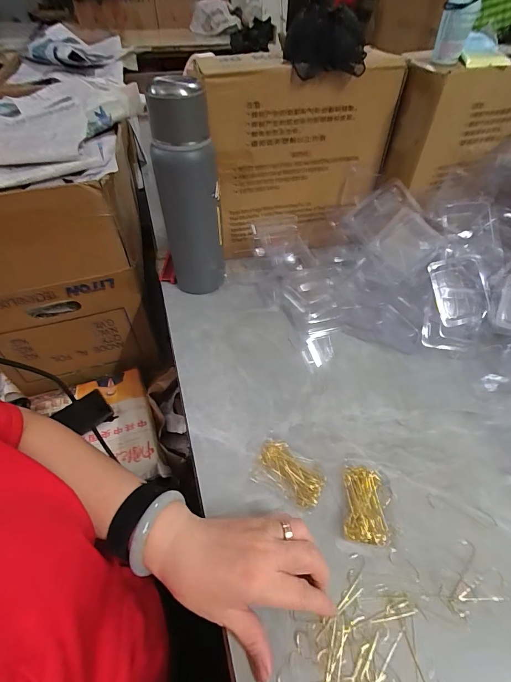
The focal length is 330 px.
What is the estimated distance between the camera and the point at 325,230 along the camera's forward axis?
610 mm

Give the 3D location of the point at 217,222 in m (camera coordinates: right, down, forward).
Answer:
(-0.055, -0.168, 0.473)

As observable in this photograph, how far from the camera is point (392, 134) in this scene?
51.0 centimetres

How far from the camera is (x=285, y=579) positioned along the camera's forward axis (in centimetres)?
25.8

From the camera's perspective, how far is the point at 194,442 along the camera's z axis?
0.38m

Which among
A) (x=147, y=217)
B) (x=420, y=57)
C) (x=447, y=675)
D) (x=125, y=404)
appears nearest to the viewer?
(x=447, y=675)

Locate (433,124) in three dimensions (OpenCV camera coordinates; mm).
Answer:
(241, -293, 451)

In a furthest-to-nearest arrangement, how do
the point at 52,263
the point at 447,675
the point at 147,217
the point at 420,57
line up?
the point at 147,217 > the point at 52,263 > the point at 420,57 > the point at 447,675

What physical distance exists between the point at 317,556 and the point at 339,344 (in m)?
0.27

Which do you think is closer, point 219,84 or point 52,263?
point 219,84

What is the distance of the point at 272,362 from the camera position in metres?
0.46

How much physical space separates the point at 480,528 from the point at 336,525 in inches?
5.53

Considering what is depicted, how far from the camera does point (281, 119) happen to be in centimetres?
46.1

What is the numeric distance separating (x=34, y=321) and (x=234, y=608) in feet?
1.98

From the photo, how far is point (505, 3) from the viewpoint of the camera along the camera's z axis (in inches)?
17.94

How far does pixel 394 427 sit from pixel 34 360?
70.1 cm

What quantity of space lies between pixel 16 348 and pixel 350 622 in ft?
2.33

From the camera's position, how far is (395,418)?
40.1 centimetres

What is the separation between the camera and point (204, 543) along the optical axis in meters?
0.27

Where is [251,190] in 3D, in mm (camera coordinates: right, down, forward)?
(-7, -239, 530)

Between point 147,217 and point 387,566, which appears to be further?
point 147,217

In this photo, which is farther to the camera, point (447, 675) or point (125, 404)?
point (125, 404)

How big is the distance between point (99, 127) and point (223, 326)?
19.21 inches
